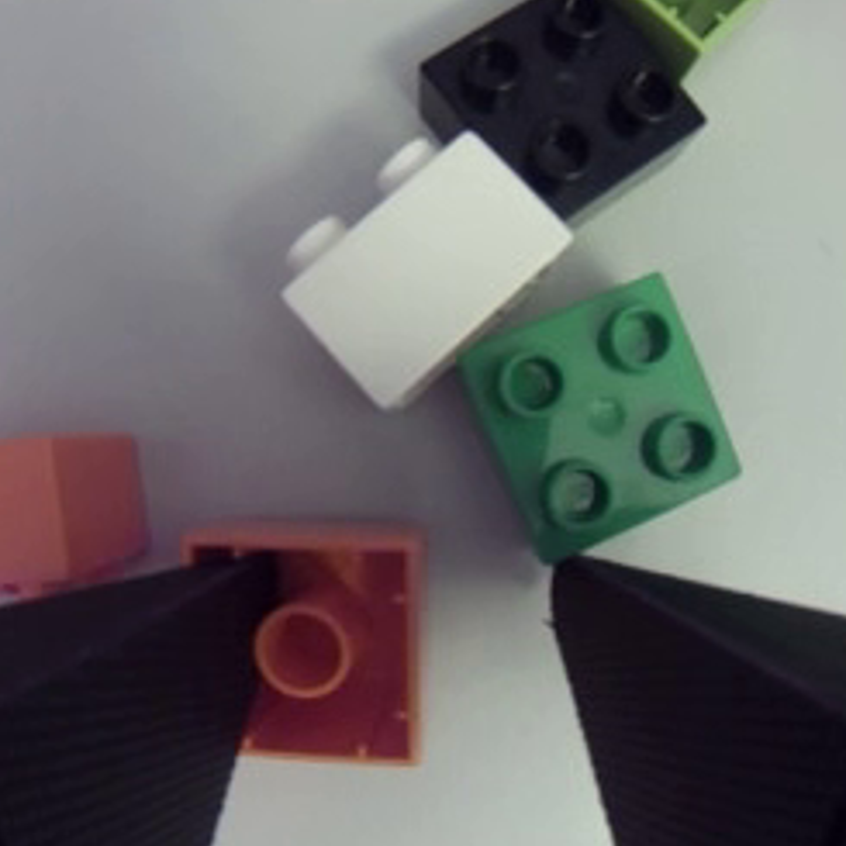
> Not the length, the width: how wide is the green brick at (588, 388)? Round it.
3 centimetres
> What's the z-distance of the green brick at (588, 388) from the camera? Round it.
10 centimetres
